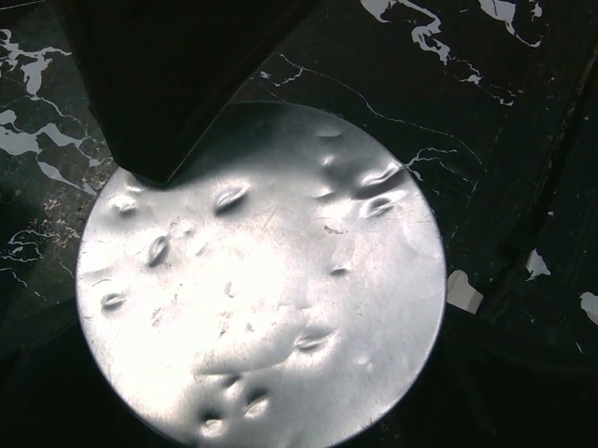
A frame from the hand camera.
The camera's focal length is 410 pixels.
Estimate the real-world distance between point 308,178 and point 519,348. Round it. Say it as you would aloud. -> two inches
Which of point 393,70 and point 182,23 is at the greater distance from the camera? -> point 393,70
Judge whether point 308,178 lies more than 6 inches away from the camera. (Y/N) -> N
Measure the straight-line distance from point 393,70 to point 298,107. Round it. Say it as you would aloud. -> four inches
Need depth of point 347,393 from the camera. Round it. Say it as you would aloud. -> three inches
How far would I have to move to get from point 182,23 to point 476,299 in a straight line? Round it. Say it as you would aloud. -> six inches
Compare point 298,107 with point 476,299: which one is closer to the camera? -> point 298,107
